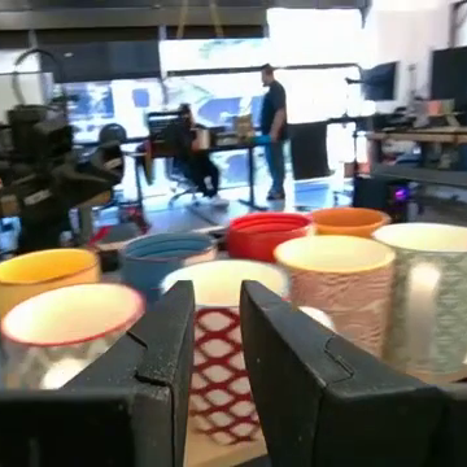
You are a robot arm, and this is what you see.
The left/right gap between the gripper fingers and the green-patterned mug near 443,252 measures 17.3 cm to the right.
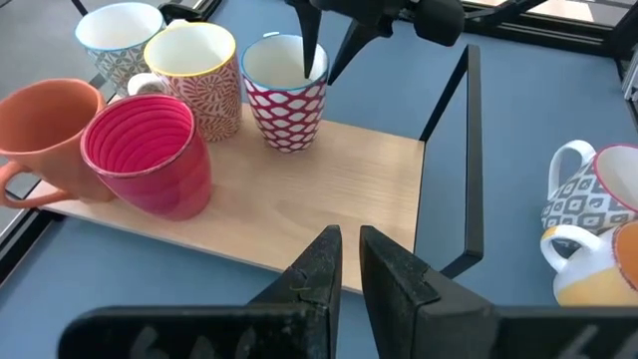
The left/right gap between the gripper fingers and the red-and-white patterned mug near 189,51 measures 14.8 cm to the left.
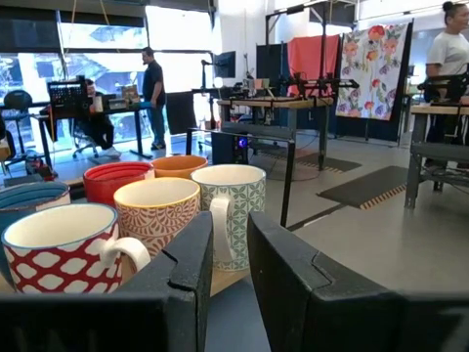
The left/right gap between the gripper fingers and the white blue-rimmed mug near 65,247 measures 11.1 cm to the left.
